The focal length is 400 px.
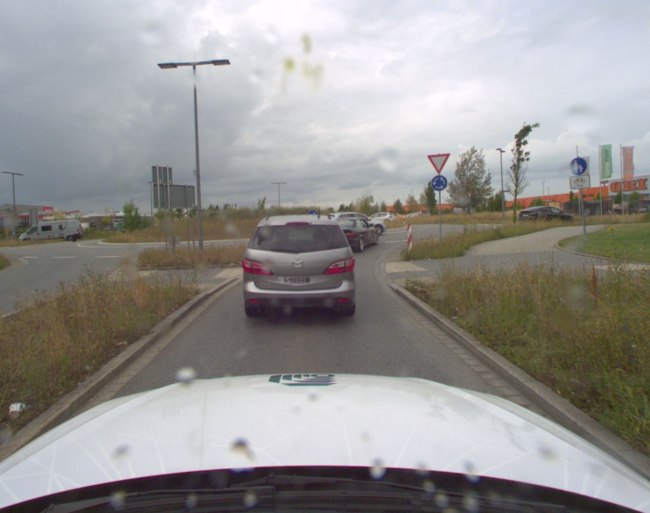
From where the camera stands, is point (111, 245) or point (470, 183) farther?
point (470, 183)

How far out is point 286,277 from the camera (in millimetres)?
5902

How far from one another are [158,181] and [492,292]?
12464 mm

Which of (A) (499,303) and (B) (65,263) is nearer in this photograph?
(A) (499,303)

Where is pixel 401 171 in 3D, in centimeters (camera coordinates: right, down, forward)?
(289, -327, 1561)

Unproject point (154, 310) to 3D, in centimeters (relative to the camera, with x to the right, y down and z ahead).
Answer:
(-250, 77, 579)

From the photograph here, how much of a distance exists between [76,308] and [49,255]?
19309 mm

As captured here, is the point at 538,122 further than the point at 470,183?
No

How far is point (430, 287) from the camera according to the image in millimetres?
7526

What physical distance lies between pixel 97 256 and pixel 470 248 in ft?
53.8

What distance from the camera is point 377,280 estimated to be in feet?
32.5

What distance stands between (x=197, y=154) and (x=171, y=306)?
8836mm

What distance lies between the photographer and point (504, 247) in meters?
15.0

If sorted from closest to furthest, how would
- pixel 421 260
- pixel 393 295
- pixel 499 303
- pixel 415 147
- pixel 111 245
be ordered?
pixel 499 303 < pixel 393 295 < pixel 421 260 < pixel 415 147 < pixel 111 245

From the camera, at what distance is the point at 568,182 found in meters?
14.4

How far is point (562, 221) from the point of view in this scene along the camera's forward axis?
28.9m

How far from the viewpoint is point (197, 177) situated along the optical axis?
13.9 m

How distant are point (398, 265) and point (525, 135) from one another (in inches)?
617

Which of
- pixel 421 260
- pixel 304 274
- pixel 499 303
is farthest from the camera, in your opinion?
pixel 421 260

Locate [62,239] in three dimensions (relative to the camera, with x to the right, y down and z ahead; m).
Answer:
(-27.22, -1.75, 39.62)

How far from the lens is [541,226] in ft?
77.0

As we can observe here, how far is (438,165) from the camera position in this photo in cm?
1516

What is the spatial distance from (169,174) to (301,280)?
11.0 m
